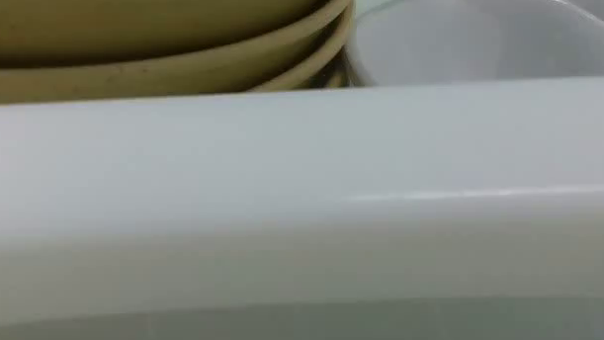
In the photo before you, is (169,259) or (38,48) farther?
(38,48)

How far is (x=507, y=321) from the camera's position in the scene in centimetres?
15.9

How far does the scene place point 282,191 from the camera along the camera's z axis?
0.415ft

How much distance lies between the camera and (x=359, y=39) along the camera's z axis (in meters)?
0.242

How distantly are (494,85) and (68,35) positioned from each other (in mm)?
75

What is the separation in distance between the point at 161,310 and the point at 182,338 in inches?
0.60

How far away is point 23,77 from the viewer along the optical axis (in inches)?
6.19

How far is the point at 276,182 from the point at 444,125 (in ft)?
0.095

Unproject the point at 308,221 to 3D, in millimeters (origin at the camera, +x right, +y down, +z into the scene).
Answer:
(1, 7, 125)

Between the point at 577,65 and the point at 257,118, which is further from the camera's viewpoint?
the point at 577,65

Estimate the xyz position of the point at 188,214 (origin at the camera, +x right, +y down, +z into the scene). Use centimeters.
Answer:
(-1.6, 0.6, 12.3)

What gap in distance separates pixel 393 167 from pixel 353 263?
0.050ft

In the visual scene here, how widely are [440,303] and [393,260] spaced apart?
17 millimetres

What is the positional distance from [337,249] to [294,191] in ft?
0.035

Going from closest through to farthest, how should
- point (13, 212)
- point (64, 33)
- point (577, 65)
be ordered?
point (13, 212) < point (64, 33) < point (577, 65)

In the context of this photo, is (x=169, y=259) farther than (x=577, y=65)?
No

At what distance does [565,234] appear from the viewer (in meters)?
0.132

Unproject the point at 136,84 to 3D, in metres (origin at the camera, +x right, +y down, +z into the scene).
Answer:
(-0.031, -0.016, 0.170)

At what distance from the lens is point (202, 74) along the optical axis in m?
0.180

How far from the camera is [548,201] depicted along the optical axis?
129 mm

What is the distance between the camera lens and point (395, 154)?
5.24 inches

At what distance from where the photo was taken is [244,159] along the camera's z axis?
13.1cm

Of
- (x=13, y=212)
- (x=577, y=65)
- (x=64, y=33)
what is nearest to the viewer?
(x=13, y=212)
